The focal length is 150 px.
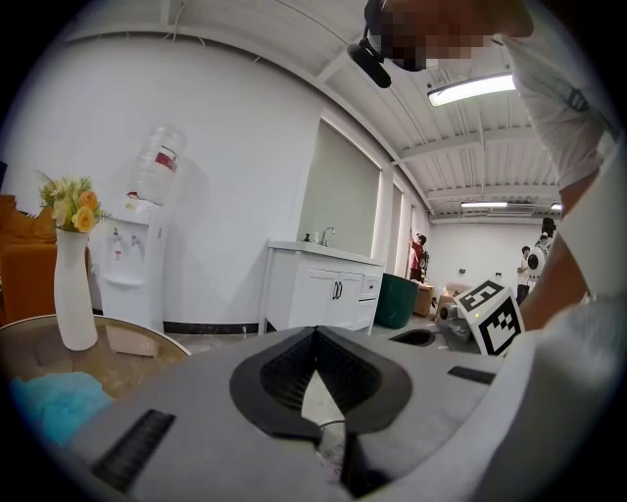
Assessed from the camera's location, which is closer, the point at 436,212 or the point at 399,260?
the point at 399,260

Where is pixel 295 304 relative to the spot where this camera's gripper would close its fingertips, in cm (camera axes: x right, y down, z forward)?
(-11.7, 24.9, 69.6)

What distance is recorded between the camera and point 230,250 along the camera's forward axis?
102.1 centimetres

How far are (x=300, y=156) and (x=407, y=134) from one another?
2030mm

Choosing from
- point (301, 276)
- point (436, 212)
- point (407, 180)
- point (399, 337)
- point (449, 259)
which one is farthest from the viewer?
point (436, 212)

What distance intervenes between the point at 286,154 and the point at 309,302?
129.0 cm

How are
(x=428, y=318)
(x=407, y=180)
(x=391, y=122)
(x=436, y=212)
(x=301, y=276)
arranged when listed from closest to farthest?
1. (x=301, y=276)
2. (x=391, y=122)
3. (x=428, y=318)
4. (x=407, y=180)
5. (x=436, y=212)

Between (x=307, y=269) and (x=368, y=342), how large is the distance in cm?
76.8

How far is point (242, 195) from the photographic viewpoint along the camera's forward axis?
1047mm

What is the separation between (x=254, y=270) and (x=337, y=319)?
2.445 ft

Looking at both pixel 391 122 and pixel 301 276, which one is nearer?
pixel 301 276

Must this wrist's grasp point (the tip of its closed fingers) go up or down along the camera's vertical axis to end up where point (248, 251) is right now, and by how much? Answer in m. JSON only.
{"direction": "up", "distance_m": 0.049}

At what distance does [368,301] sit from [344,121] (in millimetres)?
2310

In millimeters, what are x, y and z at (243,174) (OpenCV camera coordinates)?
(-564, -611, 1033)

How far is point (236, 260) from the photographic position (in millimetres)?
1050

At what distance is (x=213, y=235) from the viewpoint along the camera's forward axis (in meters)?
0.94

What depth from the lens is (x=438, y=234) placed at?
12.680 feet

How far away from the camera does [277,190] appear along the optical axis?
1.21m

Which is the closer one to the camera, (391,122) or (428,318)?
(391,122)

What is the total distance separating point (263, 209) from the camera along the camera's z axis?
1148 millimetres

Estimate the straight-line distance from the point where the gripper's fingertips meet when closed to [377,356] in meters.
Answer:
0.06

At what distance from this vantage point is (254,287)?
3.720 ft

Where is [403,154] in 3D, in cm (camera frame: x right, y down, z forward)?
(162.5, -177.9, 220.7)

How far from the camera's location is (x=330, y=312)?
38.51 inches

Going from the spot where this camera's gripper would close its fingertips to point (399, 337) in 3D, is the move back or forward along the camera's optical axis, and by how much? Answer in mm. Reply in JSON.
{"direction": "forward", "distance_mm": 65}

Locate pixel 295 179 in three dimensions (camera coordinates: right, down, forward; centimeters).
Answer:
(-18.1, -66.7, 130.4)

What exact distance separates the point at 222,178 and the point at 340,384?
4.218 feet
